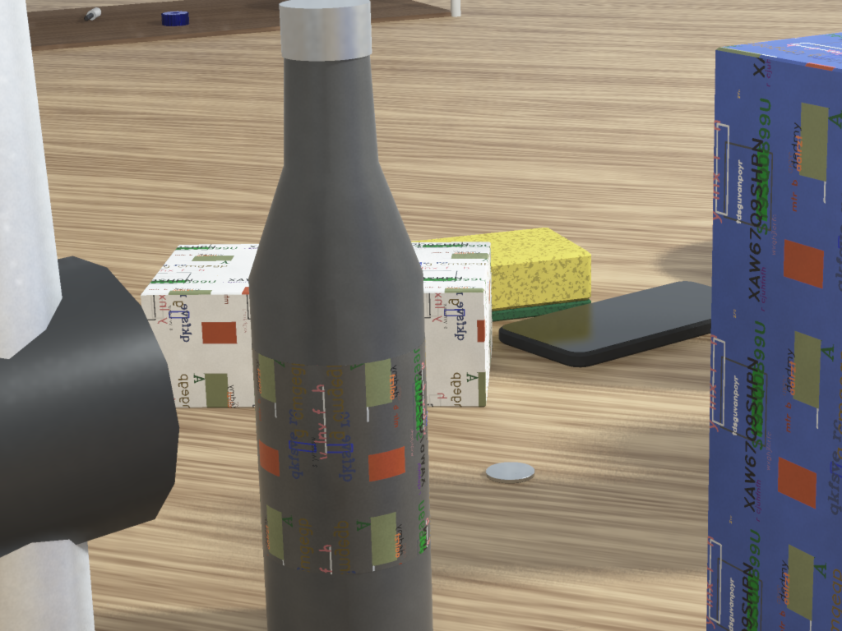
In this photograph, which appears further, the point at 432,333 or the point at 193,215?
the point at 193,215

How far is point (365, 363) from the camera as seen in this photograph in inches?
25.15

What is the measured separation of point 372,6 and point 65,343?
6.501 ft

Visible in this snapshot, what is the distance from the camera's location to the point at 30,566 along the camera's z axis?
1.585 ft

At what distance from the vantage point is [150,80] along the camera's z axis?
194.5cm

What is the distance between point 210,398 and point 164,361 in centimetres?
46.2

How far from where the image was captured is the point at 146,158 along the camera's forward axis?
5.124ft

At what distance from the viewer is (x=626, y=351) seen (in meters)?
1.01

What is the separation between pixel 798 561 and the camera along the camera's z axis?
0.57 metres

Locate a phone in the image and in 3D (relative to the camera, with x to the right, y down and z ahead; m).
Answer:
(615, 325), at (0.105, 0.006, 1.043)

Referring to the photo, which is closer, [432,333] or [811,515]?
[811,515]

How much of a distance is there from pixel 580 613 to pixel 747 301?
188mm

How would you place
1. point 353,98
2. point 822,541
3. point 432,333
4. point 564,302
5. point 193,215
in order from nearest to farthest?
point 822,541 → point 353,98 → point 432,333 → point 564,302 → point 193,215

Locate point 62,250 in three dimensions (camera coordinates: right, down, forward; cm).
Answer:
(-23.7, -4.3, 127.3)

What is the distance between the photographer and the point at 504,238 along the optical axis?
1.13 meters

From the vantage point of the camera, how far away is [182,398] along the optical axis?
0.95 m

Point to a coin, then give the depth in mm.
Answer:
(510, 472), 852 mm

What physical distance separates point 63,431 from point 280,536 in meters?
0.20

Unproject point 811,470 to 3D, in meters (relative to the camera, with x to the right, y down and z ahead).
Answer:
(0.113, 0.045, 0.559)
